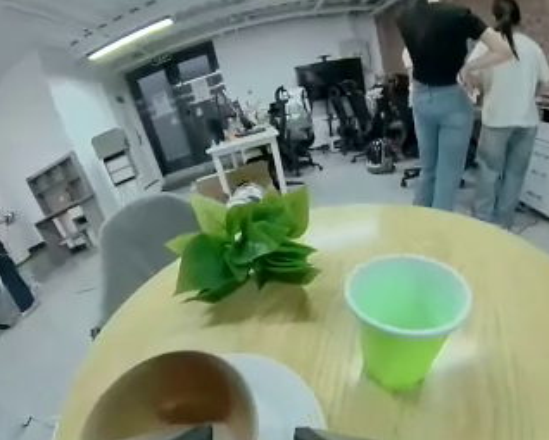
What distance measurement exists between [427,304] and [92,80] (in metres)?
5.29

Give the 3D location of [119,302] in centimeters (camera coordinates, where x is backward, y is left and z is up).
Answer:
(-56.3, 38.6, -18.8)

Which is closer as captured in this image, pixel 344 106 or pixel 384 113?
pixel 384 113

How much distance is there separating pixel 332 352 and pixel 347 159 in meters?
4.45

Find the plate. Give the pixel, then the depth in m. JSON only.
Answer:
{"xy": [285, 396], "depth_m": 0.155}

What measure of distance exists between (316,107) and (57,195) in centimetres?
466.1

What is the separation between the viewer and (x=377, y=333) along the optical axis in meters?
0.13

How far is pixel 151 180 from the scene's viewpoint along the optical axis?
508.4 centimetres

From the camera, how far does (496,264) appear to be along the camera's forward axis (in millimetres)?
257

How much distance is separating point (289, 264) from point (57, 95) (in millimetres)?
4200

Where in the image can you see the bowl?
(161, 408)

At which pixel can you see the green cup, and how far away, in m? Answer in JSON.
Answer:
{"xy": [406, 313], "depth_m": 0.173}

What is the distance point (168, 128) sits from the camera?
5262 millimetres

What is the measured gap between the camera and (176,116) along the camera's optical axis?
204.39 inches

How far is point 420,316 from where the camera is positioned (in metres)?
0.17

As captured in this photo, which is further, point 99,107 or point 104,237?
point 99,107

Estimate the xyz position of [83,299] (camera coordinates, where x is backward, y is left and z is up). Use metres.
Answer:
(-2.032, 1.810, -0.650)

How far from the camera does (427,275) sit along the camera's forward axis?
0.16m

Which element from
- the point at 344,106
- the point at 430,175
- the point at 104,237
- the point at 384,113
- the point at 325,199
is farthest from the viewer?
the point at 344,106

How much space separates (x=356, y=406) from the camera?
147 millimetres
